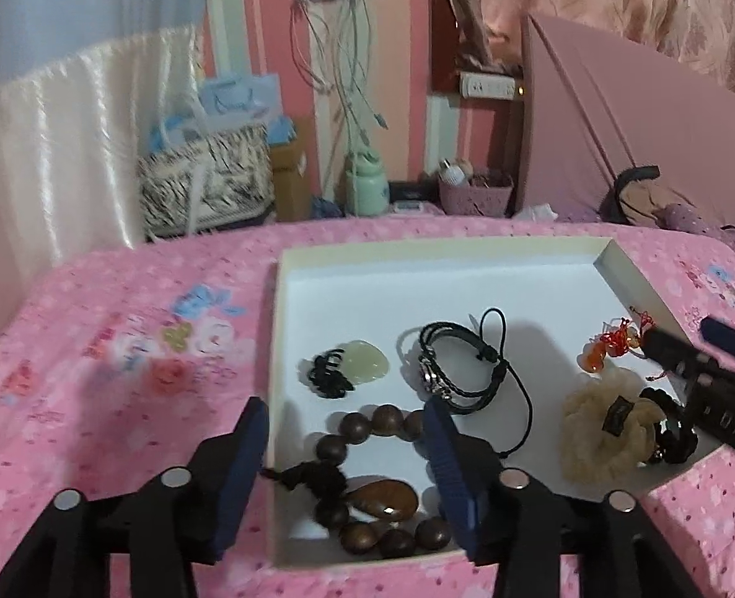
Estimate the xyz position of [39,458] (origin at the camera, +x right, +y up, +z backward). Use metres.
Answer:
(-0.229, -0.111, -0.177)

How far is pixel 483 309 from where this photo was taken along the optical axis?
303 mm

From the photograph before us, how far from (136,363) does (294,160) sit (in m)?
0.571

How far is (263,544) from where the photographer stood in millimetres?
169

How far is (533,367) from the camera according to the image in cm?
26.0

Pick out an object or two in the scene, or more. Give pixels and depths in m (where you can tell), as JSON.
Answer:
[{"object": "patterned bag", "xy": [204, 177], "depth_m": 0.547}, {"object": "jade pendant", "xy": [362, 360], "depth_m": 0.253}, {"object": "white tray", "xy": [443, 288], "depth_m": 0.321}, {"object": "pink floral bedspread", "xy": [96, 412], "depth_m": 0.212}, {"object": "brown wooden bead bracelet", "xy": [375, 474]}, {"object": "black leather bracelet", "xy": [458, 366]}]

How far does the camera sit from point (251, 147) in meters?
0.569

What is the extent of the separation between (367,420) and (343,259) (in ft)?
0.485

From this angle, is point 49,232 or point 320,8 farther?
point 320,8

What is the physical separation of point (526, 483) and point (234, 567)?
16.9cm

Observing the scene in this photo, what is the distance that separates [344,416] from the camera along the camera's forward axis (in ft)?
0.708

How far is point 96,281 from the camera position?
0.327 m

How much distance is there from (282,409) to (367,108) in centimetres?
86.0

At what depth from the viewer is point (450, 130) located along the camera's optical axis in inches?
37.36

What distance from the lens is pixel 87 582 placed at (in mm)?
41

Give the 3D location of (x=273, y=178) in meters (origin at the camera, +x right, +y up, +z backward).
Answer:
(-0.181, 0.237, -0.709)

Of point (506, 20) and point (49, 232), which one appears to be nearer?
point (49, 232)

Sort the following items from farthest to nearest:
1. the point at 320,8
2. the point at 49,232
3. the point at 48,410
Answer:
the point at 320,8
the point at 49,232
the point at 48,410
